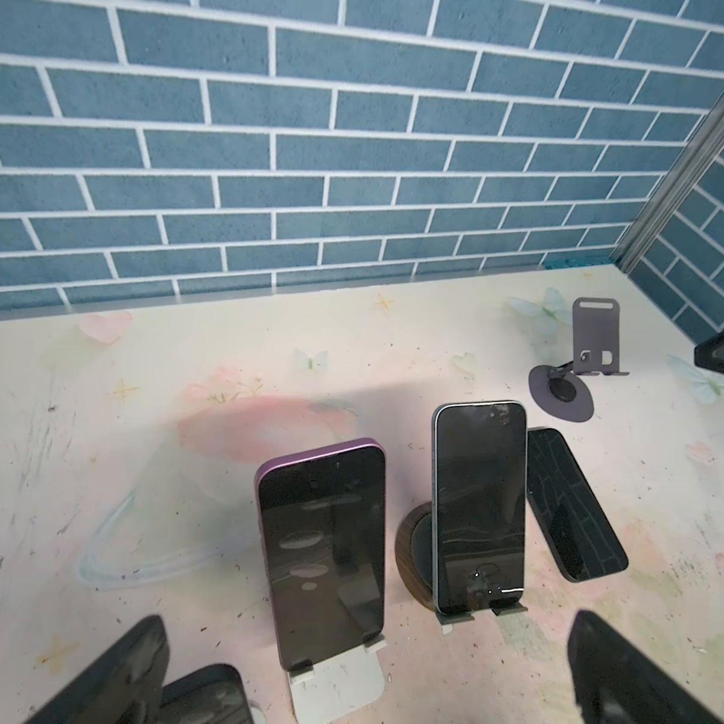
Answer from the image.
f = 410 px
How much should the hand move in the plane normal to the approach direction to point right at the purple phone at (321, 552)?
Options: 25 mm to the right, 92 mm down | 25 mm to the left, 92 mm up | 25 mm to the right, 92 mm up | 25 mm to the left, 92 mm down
25 mm to the left, 92 mm down

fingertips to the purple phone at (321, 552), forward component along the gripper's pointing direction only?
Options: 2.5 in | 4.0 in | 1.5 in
4.0 in

